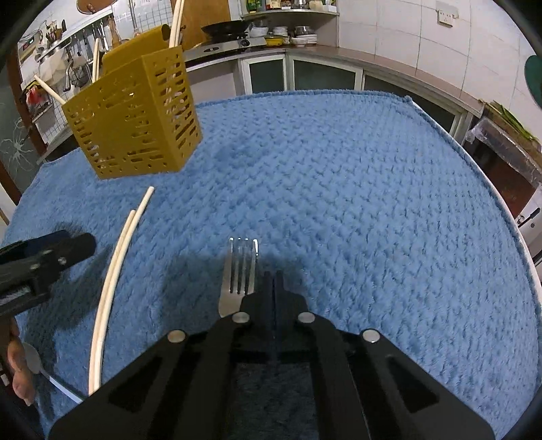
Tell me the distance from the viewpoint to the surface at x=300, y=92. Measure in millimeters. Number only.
323

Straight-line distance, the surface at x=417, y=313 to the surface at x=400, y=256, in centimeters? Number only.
4.4

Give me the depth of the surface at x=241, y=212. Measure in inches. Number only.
6.4

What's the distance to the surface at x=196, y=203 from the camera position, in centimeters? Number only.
17.2

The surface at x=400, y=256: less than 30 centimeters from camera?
Yes.

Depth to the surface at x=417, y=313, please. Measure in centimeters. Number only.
10.2

